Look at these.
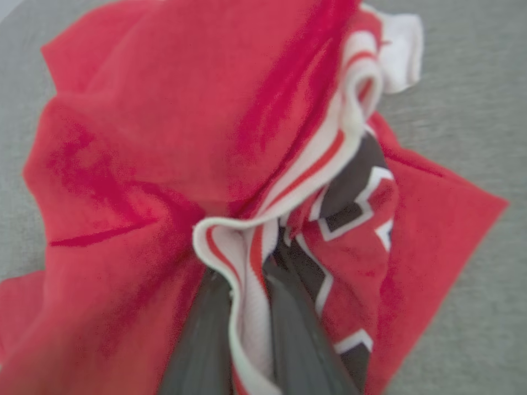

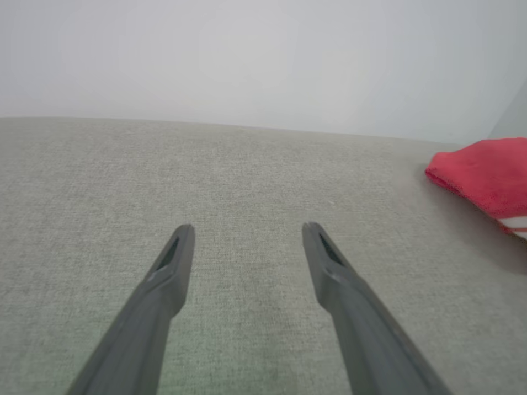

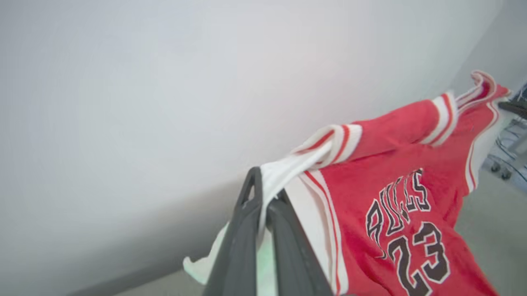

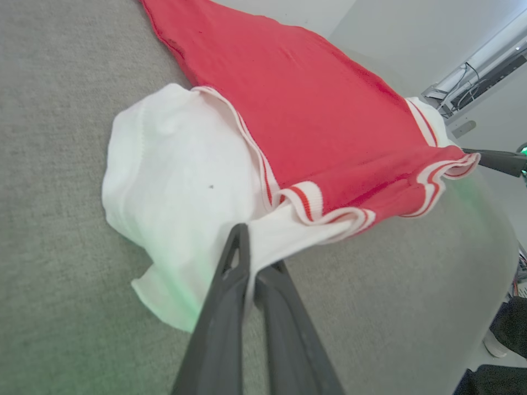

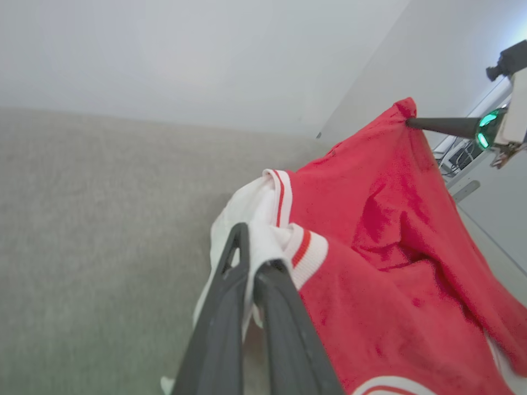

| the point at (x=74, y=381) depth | 5.2 inches. |
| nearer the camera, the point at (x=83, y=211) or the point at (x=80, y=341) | The point at (x=80, y=341). |
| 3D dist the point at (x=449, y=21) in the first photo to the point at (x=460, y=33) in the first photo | 0.4 inches. |
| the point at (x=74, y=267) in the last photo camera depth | 6.7 inches. |
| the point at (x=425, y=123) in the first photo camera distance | 5.3 inches. |
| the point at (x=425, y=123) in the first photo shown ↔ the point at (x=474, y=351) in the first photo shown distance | 4.0 inches. |
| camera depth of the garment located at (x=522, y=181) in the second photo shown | 7.2 inches. |
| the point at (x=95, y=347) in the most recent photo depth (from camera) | 5.7 inches. |
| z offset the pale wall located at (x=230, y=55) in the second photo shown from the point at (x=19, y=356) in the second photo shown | 13.0 inches. |
